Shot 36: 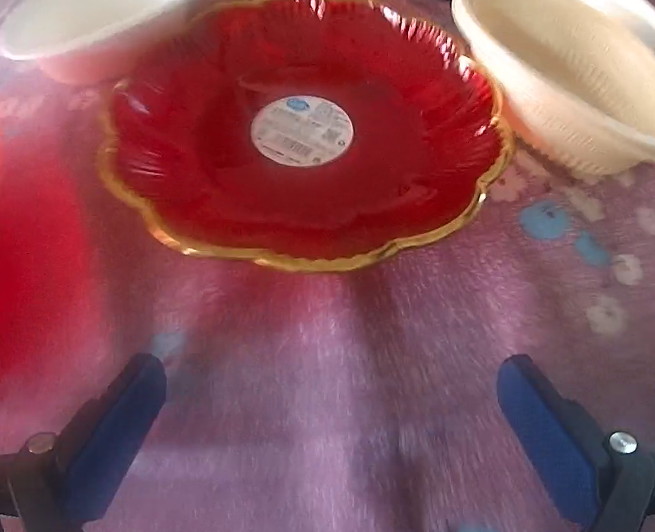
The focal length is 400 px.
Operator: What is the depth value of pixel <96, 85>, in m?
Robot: 0.182
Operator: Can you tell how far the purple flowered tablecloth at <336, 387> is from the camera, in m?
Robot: 0.123
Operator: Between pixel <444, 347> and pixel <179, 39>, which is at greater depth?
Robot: pixel <179, 39>
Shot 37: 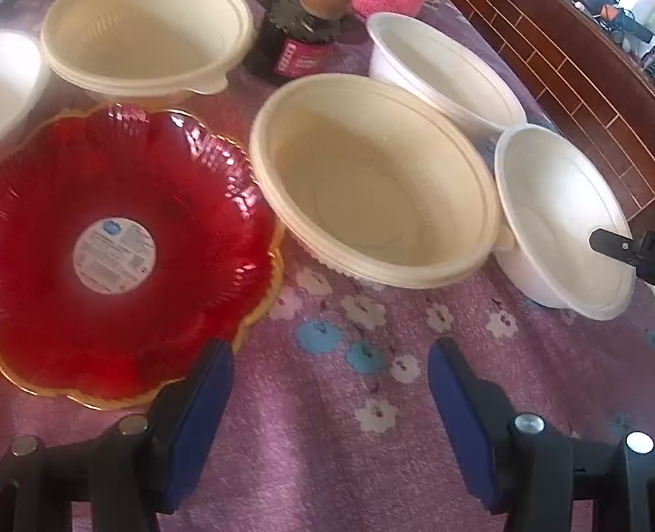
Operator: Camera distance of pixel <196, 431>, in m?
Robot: 0.082
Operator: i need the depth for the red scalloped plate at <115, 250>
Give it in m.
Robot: 0.178
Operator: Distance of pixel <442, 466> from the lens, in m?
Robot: 0.179
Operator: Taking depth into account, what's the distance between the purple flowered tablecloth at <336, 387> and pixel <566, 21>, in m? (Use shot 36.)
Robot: 0.230
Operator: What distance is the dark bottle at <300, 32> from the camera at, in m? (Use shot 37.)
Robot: 0.235
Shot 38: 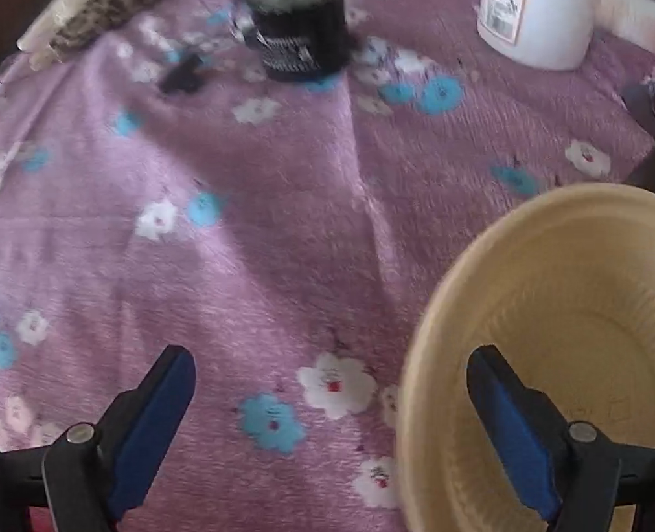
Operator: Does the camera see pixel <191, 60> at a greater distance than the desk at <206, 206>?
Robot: yes
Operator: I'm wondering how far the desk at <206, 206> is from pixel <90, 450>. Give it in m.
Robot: 0.127
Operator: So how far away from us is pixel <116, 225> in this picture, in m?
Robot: 0.181
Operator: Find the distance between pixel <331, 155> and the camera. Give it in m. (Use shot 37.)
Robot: 0.239
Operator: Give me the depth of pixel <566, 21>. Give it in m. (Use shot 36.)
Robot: 0.168
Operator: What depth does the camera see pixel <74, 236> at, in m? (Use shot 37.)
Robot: 0.172
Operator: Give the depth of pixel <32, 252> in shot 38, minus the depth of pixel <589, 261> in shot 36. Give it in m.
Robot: 0.030
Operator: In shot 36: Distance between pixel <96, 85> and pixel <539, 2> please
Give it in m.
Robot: 0.259
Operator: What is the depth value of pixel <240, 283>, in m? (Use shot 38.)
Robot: 0.156
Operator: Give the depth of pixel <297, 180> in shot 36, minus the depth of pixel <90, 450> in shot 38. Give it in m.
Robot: 0.085
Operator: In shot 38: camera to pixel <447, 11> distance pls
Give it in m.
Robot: 0.257
